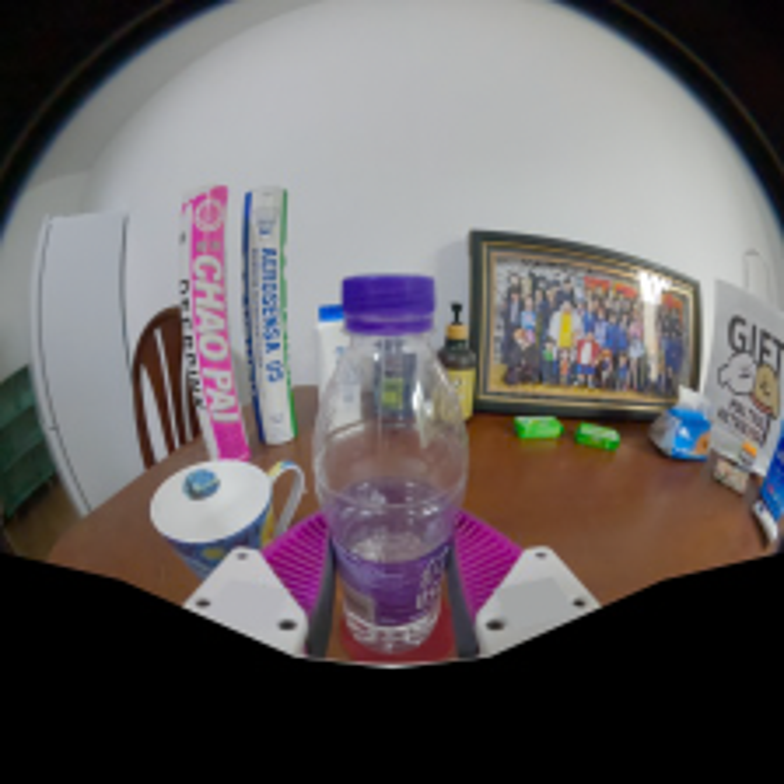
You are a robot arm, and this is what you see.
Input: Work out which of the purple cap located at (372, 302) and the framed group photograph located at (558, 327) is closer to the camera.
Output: Comparing the purple cap located at (372, 302) and the framed group photograph located at (558, 327), the smaller distance from the camera belongs to the purple cap.
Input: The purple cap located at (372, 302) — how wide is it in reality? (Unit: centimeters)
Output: In reality, the purple cap located at (372, 302) is 1.6 centimeters wide.
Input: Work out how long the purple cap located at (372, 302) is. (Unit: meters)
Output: The longest measurement of the purple cap located at (372, 302) is around 0.026 meters.
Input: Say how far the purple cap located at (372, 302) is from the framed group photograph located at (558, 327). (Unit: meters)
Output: The estimated distance from the framed group photograph located at (558, 327) to the purple cap located at (372, 302) is 0.540 meters.
